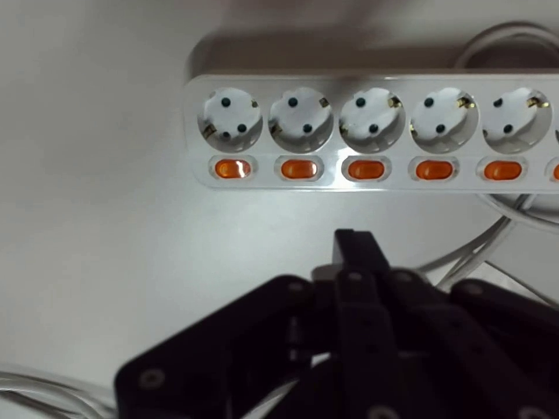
**Question:** Depth of the surface at x=67, y=128 from the viewer?
**Answer:** The depth is 297 mm.

**Question:** Estimate the distance from the camera to the surface at x=110, y=178.
**Answer:** 312 mm.

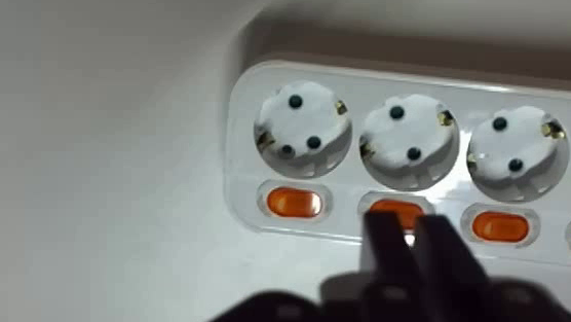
**Question:** Depth of the surface at x=468, y=206 from the viewer?
**Answer:** The depth is 303 mm.

**Question:** Estimate the distance from the camera to the surface at x=250, y=150.
**Answer:** 301 mm.

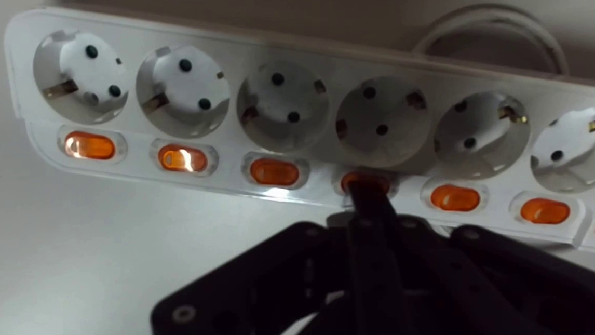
**Question:** Depth of the surface at x=497, y=42 from the viewer?
**Answer:** The depth is 186 mm.

**Question:** Estimate the distance from the camera to the orange switch seen at x=365, y=175.
**Answer:** 172 mm.

